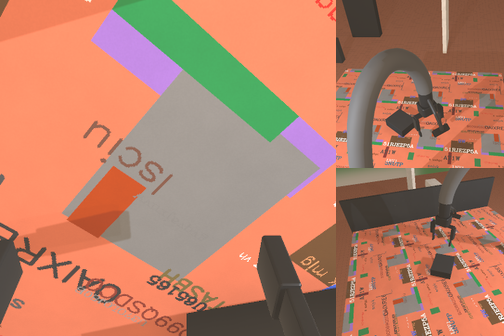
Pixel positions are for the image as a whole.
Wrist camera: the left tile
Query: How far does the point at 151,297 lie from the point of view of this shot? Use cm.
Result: Approx. 21.0 centimetres
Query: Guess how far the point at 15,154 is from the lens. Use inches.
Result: Approx. 6.3 inches
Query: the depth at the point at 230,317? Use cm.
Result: Approx. 20.4 centimetres
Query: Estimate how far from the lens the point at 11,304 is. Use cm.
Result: Approx. 21.7 centimetres
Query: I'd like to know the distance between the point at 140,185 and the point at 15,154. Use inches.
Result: Approx. 2.3 inches
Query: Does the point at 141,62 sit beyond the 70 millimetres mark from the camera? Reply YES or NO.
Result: YES
